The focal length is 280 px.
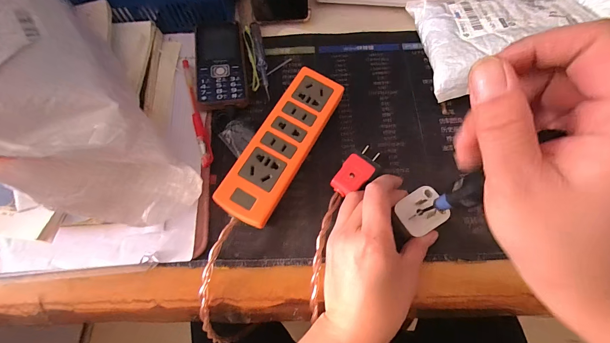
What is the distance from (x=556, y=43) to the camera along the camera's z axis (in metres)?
0.12

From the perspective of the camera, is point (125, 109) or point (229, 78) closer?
point (125, 109)

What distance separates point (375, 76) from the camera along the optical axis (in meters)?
0.35

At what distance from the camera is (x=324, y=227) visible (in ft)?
0.87

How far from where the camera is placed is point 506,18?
30.6 cm

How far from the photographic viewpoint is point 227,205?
10.29 inches

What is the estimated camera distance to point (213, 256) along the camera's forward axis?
26.2 cm

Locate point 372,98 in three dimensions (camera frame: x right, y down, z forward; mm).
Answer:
(81, -87, 336)

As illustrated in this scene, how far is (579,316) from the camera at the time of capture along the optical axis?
5.27 inches

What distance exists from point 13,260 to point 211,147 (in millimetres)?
214

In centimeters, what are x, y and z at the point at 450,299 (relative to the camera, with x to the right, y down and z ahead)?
(13.7, 11.9, 26.3)

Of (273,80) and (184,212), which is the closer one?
(184,212)

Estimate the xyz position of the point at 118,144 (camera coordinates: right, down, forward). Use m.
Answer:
(-0.161, -0.023, 0.243)

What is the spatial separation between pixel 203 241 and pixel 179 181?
0.211 ft

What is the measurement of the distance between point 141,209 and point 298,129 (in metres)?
0.17

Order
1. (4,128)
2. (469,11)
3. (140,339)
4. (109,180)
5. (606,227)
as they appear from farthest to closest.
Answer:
(140,339) → (469,11) → (109,180) → (4,128) → (606,227)

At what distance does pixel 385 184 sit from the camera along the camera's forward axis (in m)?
0.23

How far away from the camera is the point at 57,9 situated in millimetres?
276

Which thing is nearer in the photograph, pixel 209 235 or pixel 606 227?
pixel 606 227

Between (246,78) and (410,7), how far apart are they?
23.7cm

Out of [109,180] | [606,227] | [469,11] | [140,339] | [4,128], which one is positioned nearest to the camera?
[606,227]

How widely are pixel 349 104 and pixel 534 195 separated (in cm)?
23.5

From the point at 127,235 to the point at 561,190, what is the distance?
0.33 metres
